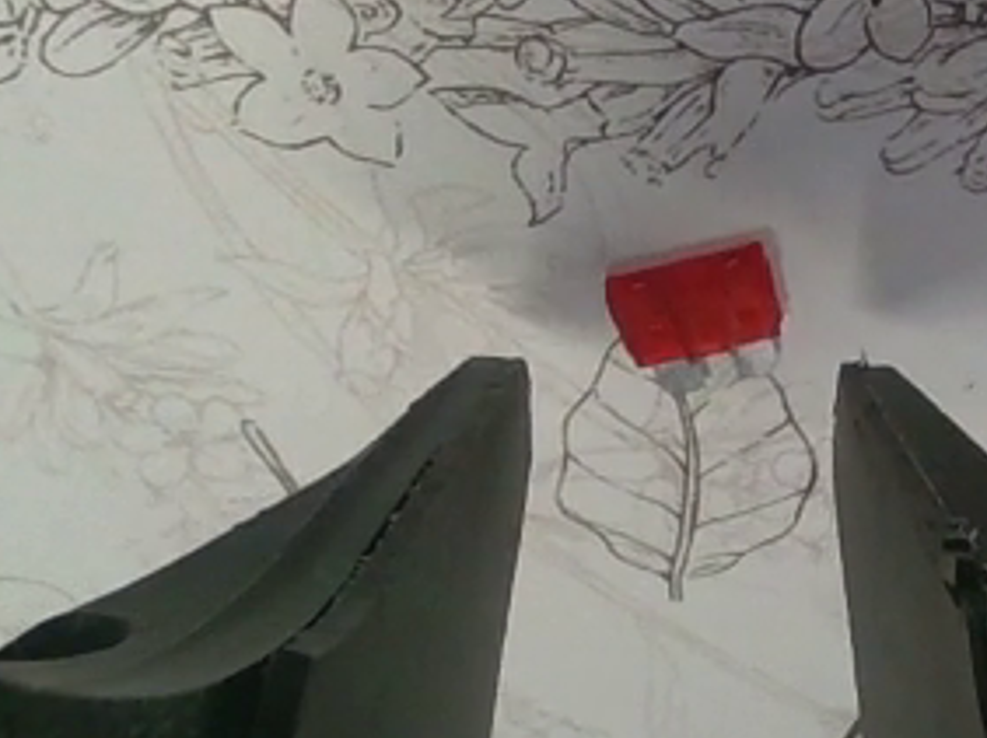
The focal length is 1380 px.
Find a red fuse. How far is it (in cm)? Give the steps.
Position in the image: (701, 306)
Edges: (616, 326), (779, 287)
Size in the image = √((779 − 616)² + (326 − 287)²) = 168 px
Physical size ≈ 1.9 cm
Distance = focal length × physical size ÷ size in the image = 1380 × 1.9 ÷ 168 = 15.6 cm
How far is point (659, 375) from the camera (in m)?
0.167
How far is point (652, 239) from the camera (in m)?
0.155
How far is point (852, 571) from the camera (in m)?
0.135
